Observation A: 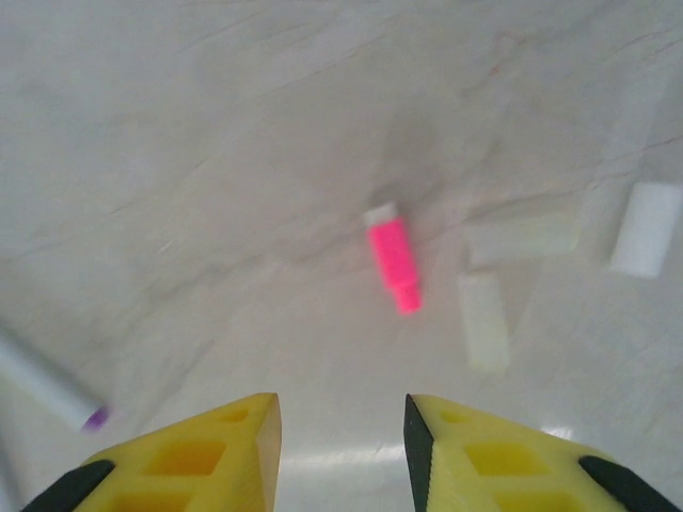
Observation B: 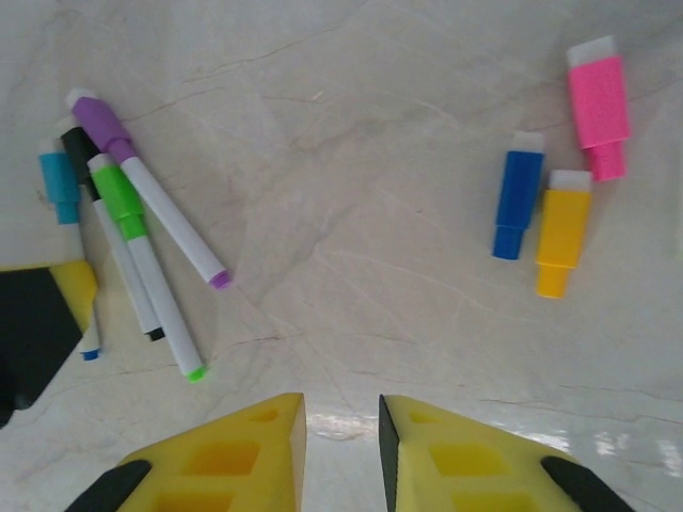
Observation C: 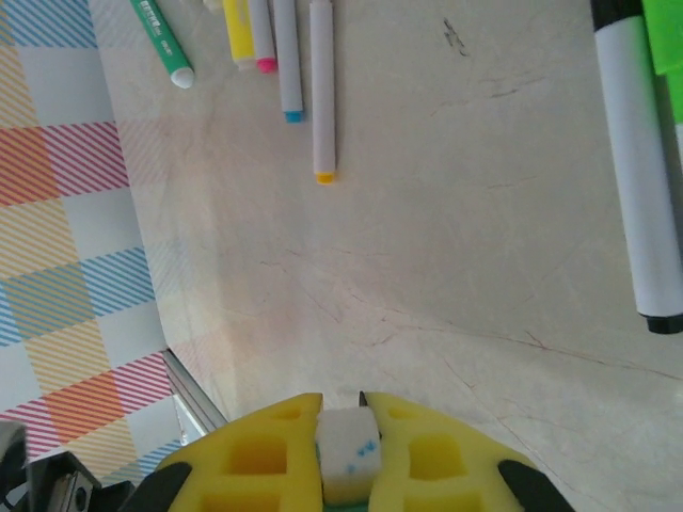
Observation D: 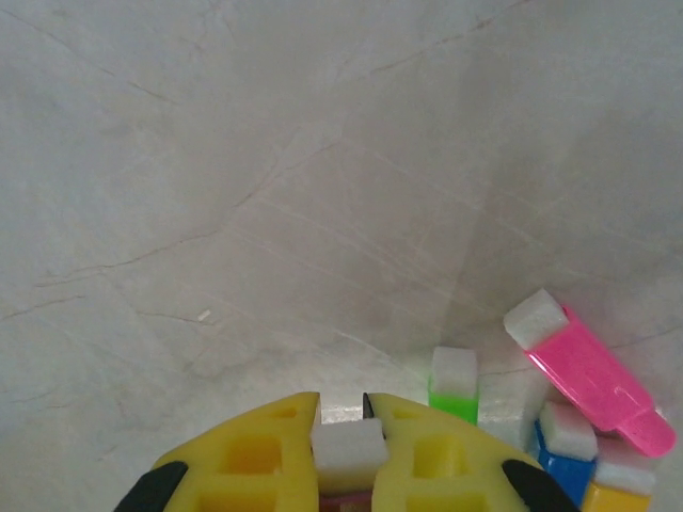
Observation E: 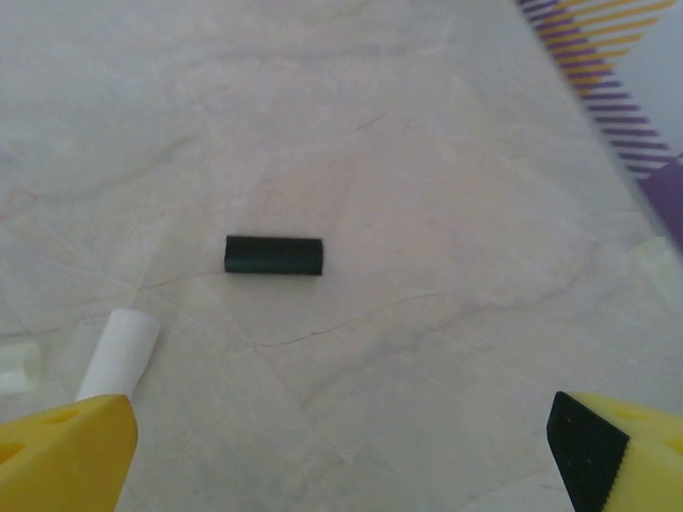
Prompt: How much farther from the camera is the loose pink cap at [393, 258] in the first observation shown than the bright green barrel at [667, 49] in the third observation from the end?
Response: 0.071 m

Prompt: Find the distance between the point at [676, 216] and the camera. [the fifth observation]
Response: Around 0.295 m

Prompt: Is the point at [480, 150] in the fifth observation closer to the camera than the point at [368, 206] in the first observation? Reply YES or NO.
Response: NO

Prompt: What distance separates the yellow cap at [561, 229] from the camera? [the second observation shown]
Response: Around 0.131 m

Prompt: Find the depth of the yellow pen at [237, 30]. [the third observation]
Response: Around 0.204 m

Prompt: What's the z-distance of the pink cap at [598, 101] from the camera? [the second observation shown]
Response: Around 0.123 m

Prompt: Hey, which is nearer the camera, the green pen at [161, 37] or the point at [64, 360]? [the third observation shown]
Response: The green pen at [161, 37]

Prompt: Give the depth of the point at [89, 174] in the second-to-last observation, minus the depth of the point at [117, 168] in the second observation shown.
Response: -0.074 m

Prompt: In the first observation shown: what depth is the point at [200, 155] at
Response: Around 0.169 m

